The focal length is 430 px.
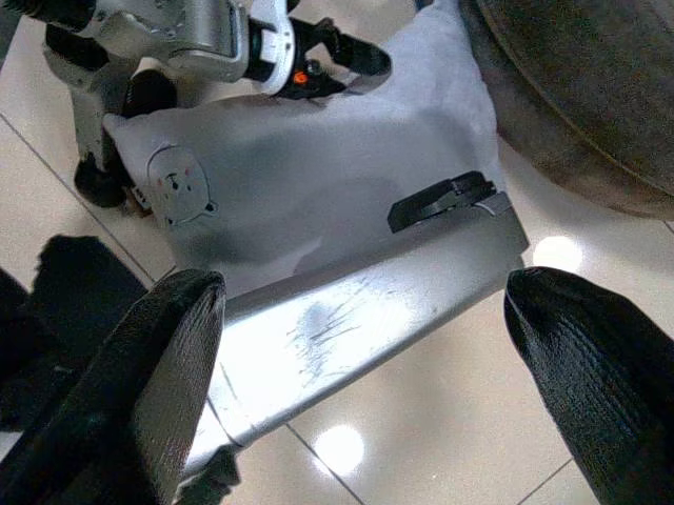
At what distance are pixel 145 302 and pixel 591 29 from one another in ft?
1.090

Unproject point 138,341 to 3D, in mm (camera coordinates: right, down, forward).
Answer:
(-32, 15, 67)

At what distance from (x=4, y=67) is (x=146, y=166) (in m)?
0.367

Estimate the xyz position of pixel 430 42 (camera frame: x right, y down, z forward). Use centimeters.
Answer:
(9.3, -20.5, 43.0)

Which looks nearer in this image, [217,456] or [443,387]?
[217,456]

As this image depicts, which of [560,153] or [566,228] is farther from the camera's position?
[566,228]

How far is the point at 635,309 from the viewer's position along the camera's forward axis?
0.241 ft

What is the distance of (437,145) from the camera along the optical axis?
427 mm

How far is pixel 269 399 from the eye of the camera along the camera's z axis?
0.596 ft

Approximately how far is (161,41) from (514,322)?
0.978 ft

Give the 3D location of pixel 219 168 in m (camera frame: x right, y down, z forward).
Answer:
(-0.119, -0.076, 0.423)

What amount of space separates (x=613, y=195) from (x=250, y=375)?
20.81 inches

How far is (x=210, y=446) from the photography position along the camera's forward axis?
0.173 meters

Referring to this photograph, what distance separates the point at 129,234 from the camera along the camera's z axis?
1.974ft

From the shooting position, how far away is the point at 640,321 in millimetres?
70

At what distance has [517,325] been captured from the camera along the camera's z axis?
99 millimetres

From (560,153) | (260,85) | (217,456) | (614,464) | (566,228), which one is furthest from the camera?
(566,228)

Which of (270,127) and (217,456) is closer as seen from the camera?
(217,456)

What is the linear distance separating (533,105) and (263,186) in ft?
0.967

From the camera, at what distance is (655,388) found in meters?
0.059

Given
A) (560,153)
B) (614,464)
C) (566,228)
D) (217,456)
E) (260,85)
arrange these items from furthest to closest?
(566,228), (560,153), (260,85), (217,456), (614,464)

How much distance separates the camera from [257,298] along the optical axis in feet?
0.636

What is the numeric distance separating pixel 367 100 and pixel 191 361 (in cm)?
38.1
